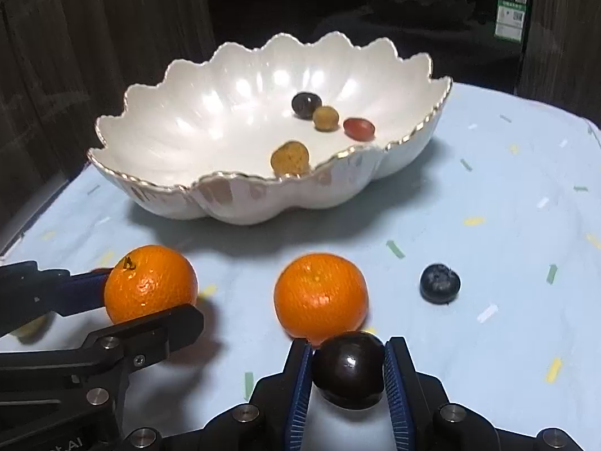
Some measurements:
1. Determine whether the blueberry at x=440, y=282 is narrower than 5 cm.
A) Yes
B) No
A
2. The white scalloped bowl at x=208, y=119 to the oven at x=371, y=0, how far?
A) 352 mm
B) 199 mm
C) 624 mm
A
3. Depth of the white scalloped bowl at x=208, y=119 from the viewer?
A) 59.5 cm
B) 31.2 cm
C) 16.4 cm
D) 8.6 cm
B
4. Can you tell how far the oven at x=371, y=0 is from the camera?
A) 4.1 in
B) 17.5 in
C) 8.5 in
B
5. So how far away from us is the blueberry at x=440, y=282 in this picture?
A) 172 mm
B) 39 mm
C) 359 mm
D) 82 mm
A
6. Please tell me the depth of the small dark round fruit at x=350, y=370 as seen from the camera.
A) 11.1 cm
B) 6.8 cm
A
